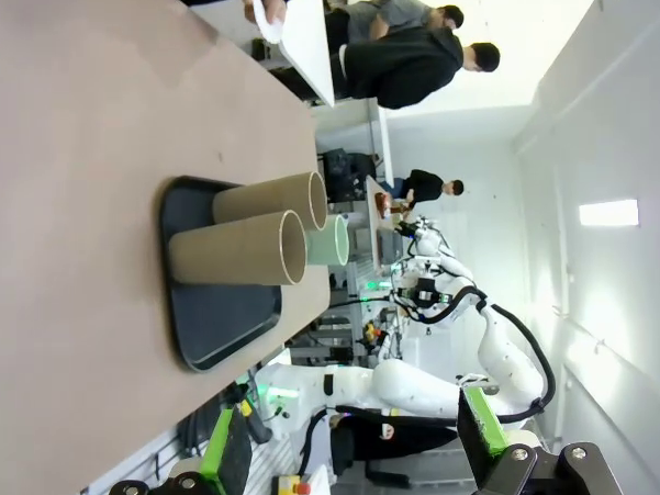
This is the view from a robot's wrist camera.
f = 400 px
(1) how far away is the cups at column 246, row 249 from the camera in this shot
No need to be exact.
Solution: Close to 430 millimeters.
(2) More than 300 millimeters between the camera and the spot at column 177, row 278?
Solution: yep
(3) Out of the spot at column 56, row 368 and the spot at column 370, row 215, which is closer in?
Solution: The closer one is the spot at column 56, row 368.
